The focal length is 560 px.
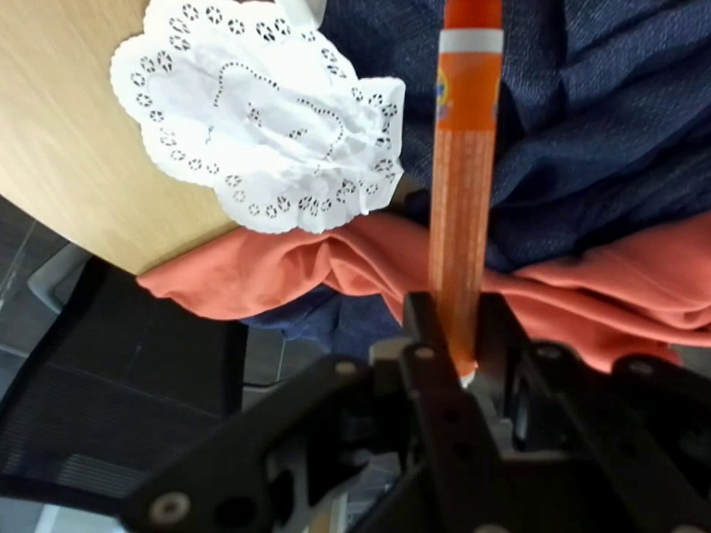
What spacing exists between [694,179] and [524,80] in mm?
147

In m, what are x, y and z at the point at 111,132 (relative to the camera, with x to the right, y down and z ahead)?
(-0.205, -0.113, 0.466)

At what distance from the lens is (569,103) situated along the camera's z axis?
0.371 metres

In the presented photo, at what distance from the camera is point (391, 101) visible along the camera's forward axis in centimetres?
38.4

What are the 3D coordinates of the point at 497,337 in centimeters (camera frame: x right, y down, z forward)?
(3.7, 1.8, 14.4)

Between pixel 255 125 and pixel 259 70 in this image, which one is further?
pixel 255 125

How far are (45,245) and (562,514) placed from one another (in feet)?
9.222

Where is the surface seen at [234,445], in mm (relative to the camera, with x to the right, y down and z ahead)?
(-21, 31, 96)

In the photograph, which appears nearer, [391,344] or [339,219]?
[391,344]

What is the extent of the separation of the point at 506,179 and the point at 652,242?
0.120 meters

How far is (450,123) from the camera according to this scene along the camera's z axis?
0.484 ft

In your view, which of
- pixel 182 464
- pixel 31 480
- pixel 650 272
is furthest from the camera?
pixel 31 480

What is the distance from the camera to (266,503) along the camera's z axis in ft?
0.281

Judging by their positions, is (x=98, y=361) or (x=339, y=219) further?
(x=98, y=361)

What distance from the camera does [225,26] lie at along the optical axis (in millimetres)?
356

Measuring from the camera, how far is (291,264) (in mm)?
579

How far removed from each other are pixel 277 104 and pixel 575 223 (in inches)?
9.73

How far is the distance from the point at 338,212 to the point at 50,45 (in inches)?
9.62

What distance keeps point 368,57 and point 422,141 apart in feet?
0.256

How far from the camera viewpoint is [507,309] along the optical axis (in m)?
0.155

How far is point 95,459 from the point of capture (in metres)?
1.066

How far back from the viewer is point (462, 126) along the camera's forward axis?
0.480 feet

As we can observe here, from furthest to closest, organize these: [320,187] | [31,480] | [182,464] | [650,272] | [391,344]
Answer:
[31,480] > [320,187] > [650,272] > [391,344] > [182,464]
